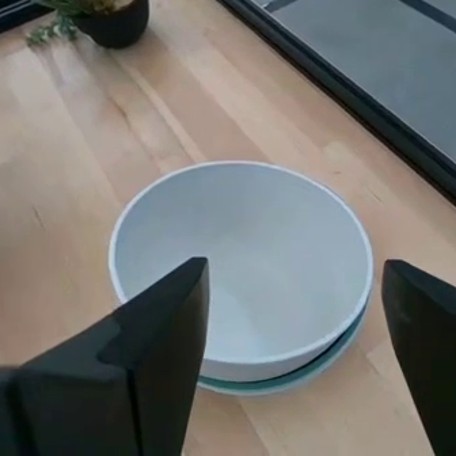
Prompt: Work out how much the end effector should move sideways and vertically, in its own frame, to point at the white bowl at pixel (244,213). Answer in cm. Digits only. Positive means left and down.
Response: (+1.9, +5.8)

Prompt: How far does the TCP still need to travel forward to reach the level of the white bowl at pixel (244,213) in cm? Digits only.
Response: 20.0

